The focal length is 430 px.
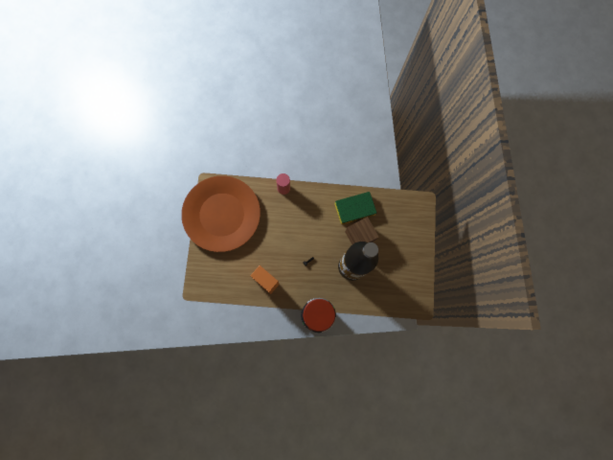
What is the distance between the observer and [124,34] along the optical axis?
1.321m

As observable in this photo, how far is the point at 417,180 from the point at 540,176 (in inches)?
29.23

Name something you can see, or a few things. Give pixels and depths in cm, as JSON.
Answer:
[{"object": "box", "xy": [264, 279], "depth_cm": 109.4}, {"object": "jar", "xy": [318, 315], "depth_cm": 103.5}, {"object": "sponge", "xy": [355, 208], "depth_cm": 120.5}, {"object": "plate", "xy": [220, 214], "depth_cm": 121.3}]

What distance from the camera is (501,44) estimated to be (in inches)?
87.96

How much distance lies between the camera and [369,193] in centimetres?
121.5

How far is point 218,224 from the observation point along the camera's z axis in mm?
1206

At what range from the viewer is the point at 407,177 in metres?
1.923

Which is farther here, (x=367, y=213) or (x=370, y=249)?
(x=367, y=213)

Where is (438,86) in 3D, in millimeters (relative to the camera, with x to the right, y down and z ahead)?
(451, -490, 1487)

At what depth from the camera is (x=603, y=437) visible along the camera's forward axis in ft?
6.110

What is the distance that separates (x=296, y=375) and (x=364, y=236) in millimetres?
965

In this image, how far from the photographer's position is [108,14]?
1332mm

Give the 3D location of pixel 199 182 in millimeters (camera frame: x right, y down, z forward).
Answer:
(-298, -132, 1211)

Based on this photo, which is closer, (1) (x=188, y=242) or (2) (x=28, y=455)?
(1) (x=188, y=242)

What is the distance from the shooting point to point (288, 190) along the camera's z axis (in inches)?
47.87

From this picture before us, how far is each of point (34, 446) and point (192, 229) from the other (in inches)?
52.80

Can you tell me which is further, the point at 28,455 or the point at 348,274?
the point at 28,455

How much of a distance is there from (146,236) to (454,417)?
58.56 inches
